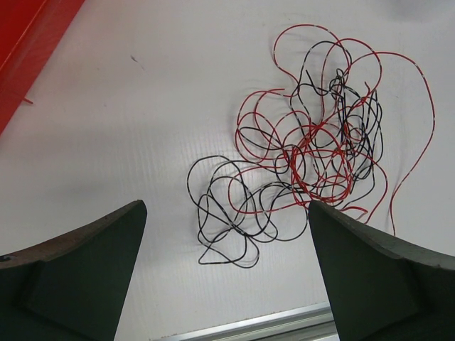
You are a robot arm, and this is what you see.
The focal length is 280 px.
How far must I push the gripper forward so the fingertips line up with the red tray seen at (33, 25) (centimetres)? around 10.6 cm
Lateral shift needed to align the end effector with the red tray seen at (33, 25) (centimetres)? 11.6 cm left
